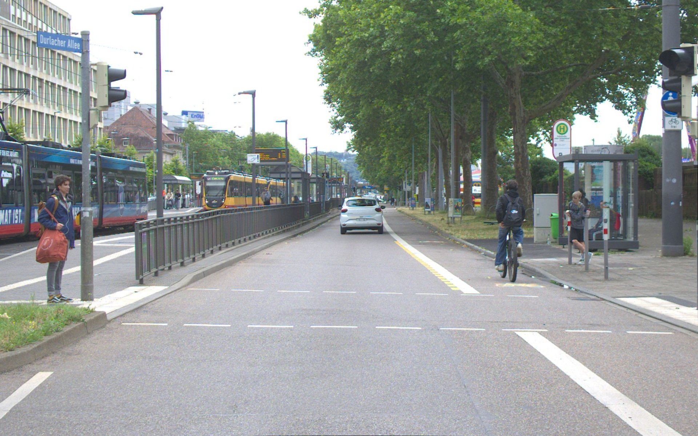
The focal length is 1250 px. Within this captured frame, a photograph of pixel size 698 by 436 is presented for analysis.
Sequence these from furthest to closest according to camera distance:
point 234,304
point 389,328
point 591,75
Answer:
1. point 591,75
2. point 234,304
3. point 389,328

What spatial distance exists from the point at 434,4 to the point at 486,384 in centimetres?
3635

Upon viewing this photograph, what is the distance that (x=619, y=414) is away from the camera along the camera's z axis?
8.59 meters

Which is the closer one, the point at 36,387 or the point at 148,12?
the point at 36,387

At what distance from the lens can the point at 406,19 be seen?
1697 inches

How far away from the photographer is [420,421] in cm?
844

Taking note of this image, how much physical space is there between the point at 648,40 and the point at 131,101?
109 feet

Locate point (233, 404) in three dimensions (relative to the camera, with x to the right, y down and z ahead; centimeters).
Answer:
(-82, 137, 895)

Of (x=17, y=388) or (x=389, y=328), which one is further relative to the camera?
(x=389, y=328)

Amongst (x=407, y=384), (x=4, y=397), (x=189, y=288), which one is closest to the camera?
(x=4, y=397)

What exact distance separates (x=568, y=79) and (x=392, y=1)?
868cm

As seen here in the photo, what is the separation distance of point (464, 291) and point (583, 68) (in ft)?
141

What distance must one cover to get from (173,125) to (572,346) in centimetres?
1145

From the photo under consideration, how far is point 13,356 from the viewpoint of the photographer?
33.8 feet

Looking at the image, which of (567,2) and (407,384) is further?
(567,2)

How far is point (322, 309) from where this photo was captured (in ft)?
52.4

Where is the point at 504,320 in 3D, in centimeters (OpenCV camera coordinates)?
(189, 127, 1494)

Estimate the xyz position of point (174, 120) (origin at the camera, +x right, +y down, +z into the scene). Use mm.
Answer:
(-3047, -1645, 22044)

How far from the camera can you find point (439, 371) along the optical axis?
10562mm

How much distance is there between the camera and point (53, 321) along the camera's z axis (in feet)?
40.4

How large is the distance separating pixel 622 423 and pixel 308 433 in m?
2.13

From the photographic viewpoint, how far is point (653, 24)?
149 ft

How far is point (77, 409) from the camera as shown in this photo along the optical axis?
8.63 metres
